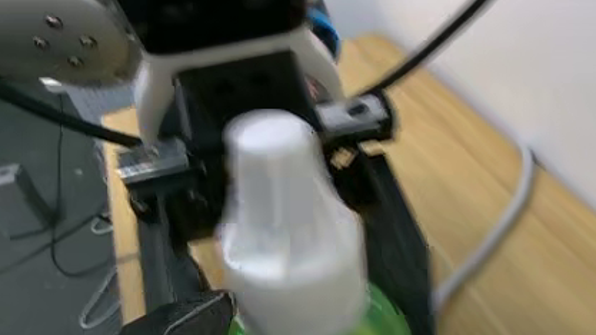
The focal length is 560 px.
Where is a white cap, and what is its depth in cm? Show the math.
Pixel: (290, 239)
Edge pixels: (222, 237), (360, 225)
Span in the image = sqrt((360 - 222)^2 + (237 - 225)^2) = 139 px
Physical span: about 2.8 cm
Distance from the camera = focal length * physical span / span in the image = 560 * 2.8 / 139 = 11.3 cm
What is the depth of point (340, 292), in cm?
11.3
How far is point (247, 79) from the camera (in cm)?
15.0
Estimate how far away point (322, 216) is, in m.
0.11
